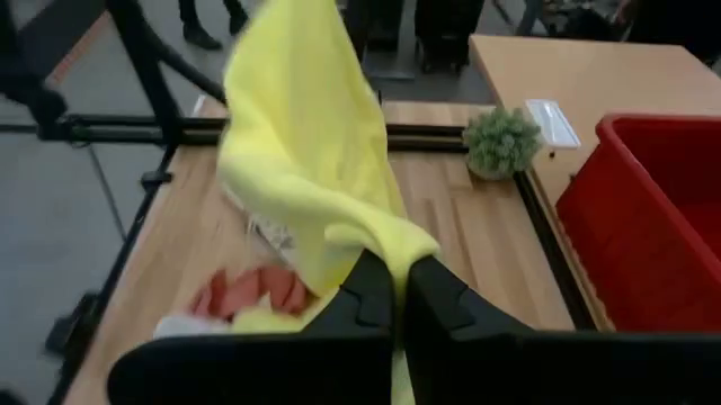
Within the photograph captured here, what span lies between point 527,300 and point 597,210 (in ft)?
0.61

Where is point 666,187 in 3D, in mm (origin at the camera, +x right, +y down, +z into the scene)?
(582, -28, 682)

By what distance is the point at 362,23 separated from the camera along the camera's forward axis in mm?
658

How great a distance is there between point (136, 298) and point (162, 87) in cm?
38.1

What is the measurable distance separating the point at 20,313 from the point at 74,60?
1758mm

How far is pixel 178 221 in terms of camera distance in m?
0.65

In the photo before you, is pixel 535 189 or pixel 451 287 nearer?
pixel 451 287

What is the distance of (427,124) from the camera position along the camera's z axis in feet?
2.87

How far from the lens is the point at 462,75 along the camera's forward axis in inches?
97.64

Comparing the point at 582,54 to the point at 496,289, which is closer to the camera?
the point at 496,289

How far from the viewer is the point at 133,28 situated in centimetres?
58.0

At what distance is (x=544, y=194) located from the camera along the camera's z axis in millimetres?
740

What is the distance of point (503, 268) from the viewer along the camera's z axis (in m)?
0.63

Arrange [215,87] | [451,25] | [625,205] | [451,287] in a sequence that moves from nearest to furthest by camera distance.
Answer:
1. [451,287]
2. [625,205]
3. [215,87]
4. [451,25]

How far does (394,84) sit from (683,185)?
6.102 ft

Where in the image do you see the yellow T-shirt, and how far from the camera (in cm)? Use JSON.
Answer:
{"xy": [388, 243], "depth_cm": 9.2}

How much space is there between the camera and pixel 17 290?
1336 mm

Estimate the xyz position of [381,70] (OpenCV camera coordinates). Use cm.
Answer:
(15.0, -88.7, 244.8)
